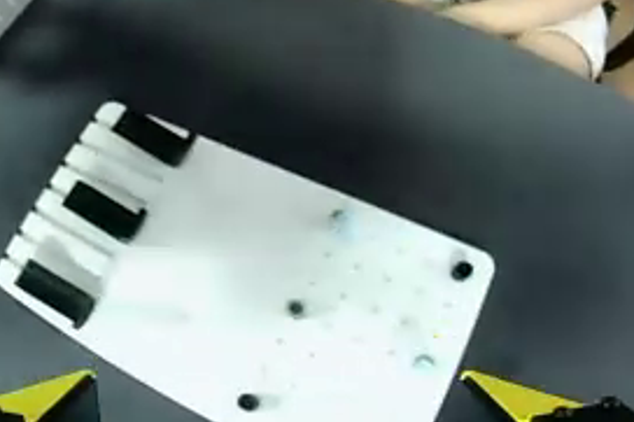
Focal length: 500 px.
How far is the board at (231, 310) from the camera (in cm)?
30.9
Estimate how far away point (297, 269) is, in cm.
29.3
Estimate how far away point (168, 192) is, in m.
0.32
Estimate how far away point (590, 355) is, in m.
0.27
